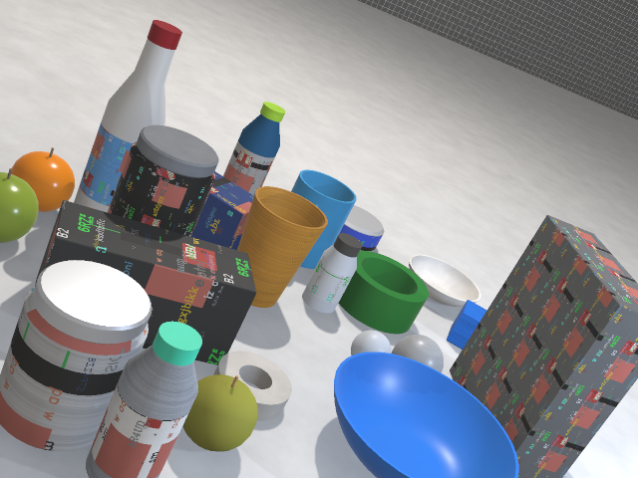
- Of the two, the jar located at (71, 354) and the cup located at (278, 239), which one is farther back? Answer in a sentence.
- That would be the cup.
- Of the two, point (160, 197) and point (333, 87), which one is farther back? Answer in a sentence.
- That would be point (333, 87).
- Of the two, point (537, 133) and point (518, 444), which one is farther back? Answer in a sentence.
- That would be point (537, 133).
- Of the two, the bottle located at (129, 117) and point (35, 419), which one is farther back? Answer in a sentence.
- That would be the bottle located at (129, 117).
